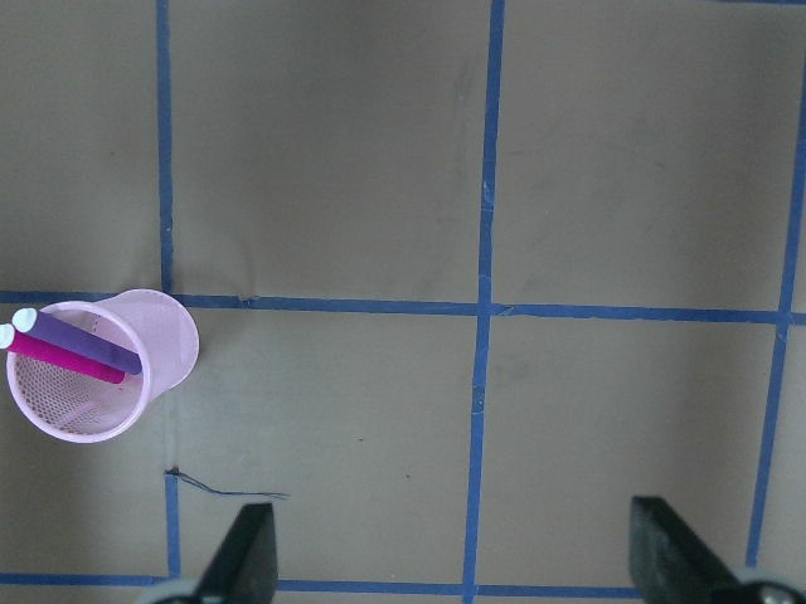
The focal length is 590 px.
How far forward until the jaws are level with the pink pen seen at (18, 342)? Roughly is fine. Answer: Estimated 18 centimetres.
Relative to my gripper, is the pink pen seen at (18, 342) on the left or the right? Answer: That's left.
